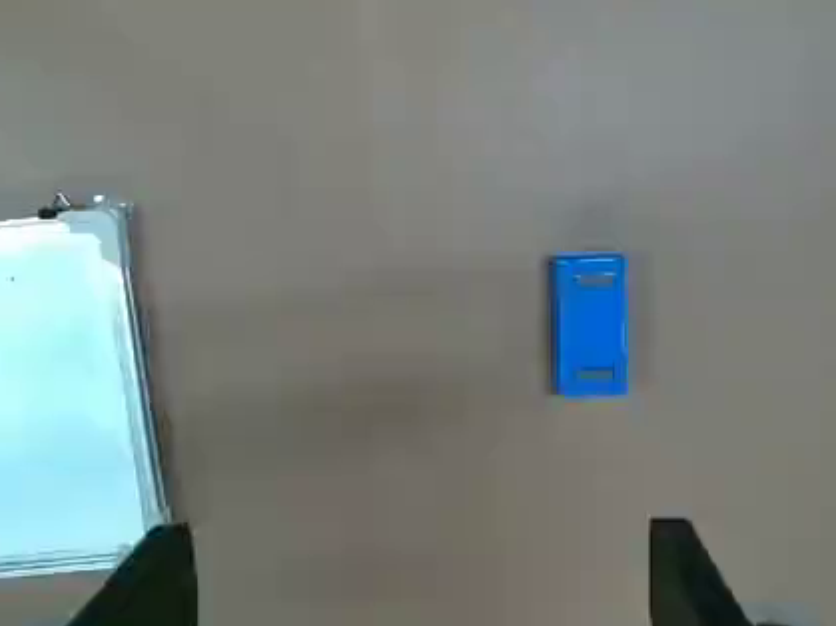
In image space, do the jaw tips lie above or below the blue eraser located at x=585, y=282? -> Below
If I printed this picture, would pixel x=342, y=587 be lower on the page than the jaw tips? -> Yes
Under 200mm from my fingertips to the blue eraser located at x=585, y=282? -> No
